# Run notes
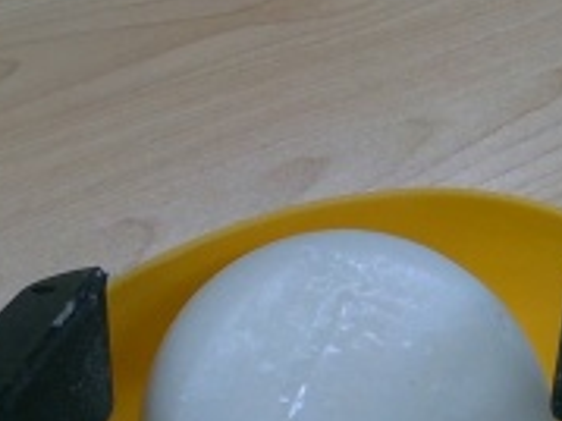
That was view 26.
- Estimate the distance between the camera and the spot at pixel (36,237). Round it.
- 7 inches
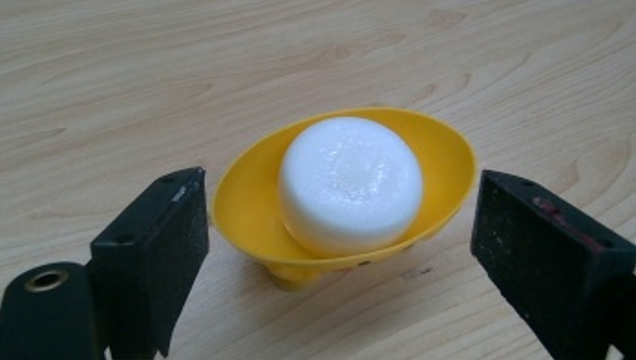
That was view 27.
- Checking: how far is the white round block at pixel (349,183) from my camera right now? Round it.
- 7 inches
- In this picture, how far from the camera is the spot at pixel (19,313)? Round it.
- 2 inches
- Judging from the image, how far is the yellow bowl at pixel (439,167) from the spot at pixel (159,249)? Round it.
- 6 inches
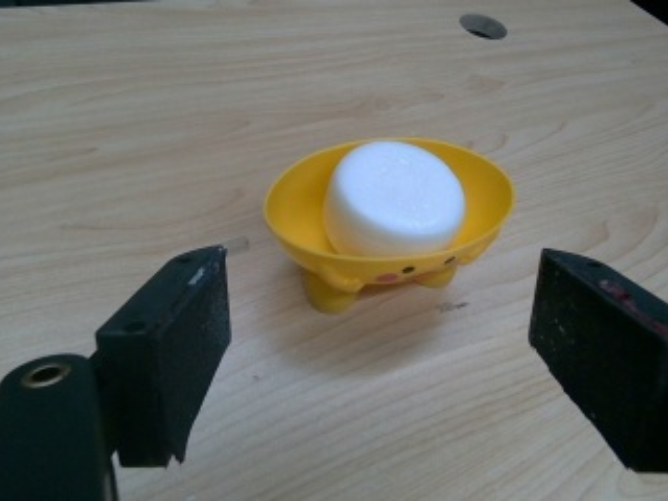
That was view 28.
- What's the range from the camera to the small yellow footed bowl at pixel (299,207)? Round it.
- 9 inches
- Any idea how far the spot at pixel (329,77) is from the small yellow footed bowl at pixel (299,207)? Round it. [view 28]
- 7 inches
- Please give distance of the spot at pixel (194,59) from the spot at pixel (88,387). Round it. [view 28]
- 13 inches
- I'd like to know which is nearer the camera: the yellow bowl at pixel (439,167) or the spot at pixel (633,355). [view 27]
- the spot at pixel (633,355)
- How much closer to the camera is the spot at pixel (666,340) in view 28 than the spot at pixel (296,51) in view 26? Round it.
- 6 inches
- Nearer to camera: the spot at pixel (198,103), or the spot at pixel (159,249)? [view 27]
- the spot at pixel (159,249)
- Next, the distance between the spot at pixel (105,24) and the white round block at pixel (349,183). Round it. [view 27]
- 10 inches
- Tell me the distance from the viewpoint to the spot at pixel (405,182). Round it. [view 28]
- 8 inches
